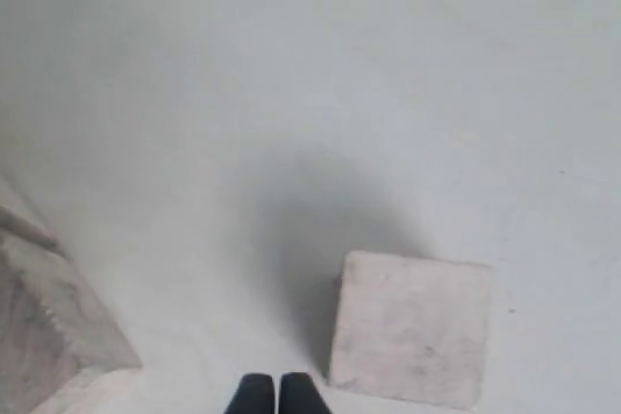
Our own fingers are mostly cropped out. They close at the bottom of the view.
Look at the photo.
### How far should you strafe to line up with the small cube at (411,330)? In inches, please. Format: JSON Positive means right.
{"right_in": 1.4}

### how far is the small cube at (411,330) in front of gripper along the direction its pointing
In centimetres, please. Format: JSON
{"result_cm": 3.2}

